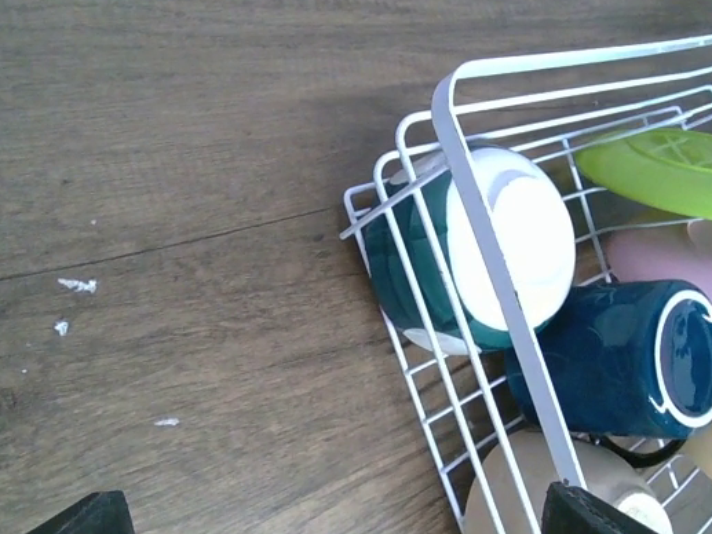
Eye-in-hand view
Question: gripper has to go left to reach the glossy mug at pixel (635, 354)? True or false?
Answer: false

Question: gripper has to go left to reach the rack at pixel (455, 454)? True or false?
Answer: false

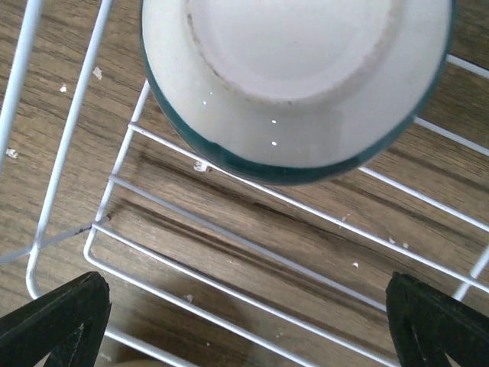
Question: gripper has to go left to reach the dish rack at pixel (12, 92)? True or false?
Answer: true

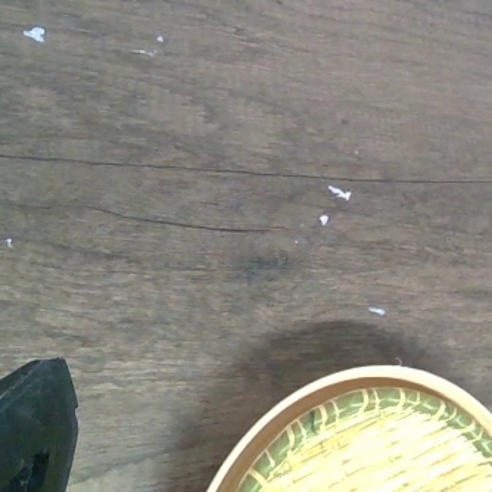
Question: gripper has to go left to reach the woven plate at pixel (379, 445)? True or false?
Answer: false

